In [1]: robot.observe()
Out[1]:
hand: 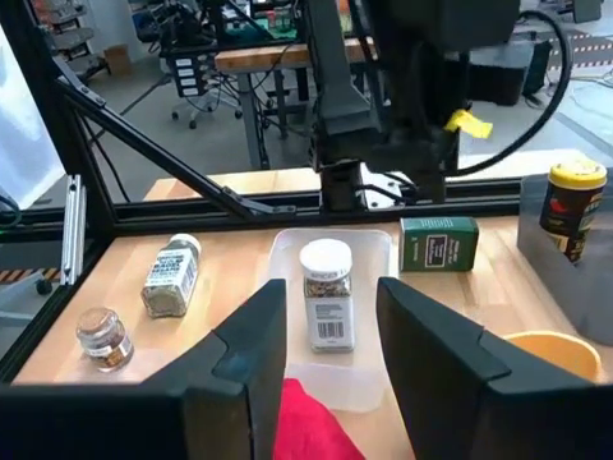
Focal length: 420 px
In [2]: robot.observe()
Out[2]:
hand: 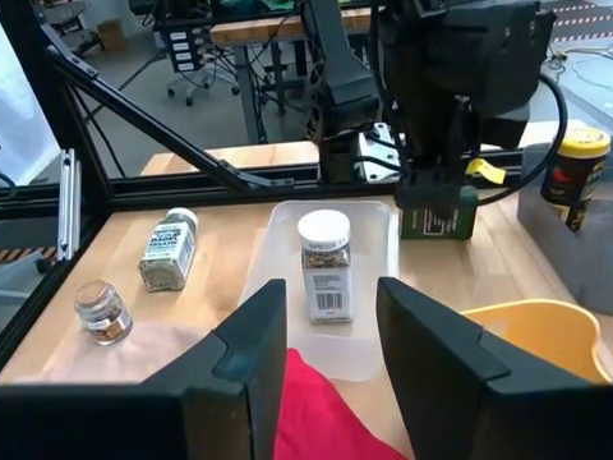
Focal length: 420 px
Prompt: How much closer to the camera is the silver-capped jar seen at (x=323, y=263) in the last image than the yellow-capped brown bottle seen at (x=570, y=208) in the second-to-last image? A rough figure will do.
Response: 70mm

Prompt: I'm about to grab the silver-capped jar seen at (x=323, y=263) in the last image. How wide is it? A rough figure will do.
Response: 39mm

